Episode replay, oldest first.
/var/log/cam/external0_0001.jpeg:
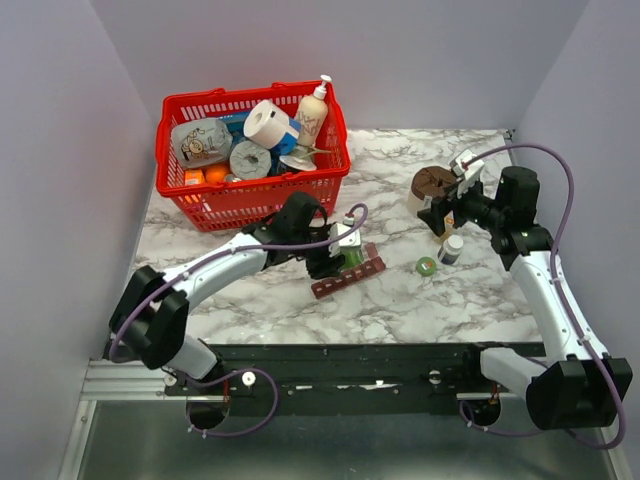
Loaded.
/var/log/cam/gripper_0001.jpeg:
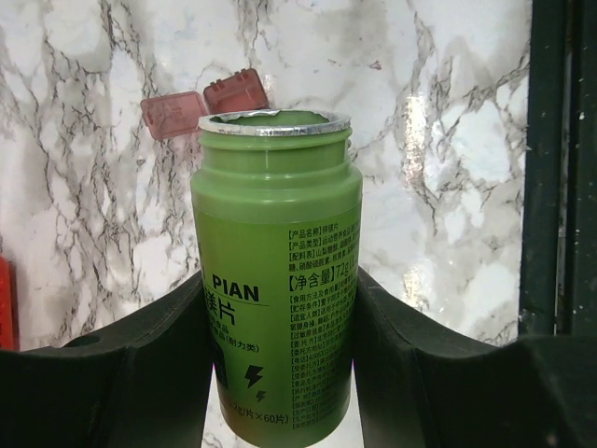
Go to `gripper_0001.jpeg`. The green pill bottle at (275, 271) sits 9.0cm from the camera.
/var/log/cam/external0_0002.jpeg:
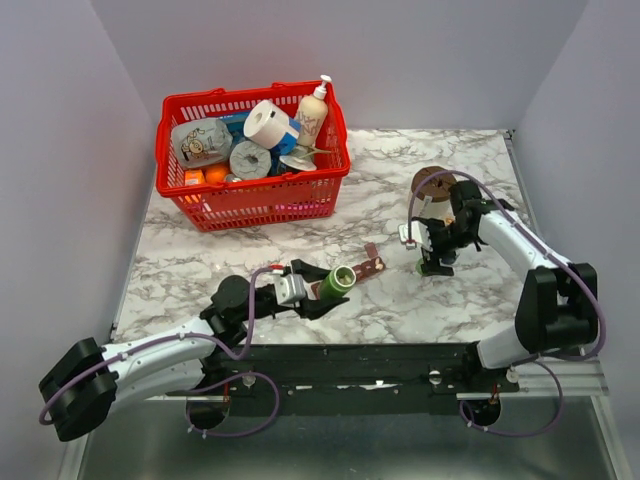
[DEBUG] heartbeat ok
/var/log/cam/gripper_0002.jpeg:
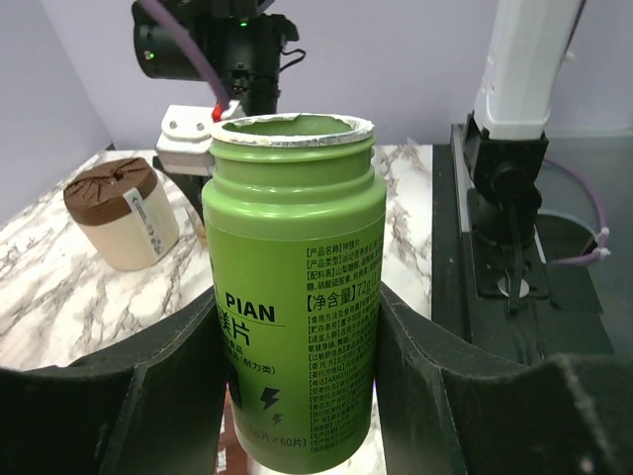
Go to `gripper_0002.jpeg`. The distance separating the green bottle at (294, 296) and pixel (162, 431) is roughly 3.9cm.
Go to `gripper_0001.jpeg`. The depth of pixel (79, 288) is 26.2cm.
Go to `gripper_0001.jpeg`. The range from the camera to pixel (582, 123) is 25.7cm.
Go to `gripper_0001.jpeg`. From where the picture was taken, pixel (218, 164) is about 8.7cm away.
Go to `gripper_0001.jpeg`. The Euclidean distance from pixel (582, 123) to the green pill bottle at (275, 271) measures 27.9cm.
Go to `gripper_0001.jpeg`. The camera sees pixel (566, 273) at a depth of 25.4cm.
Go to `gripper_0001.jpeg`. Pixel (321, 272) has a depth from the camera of 9.3cm.
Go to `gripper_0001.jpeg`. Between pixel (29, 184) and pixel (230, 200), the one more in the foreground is pixel (230, 200).
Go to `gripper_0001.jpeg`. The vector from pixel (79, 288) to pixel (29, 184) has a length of 8.6cm.
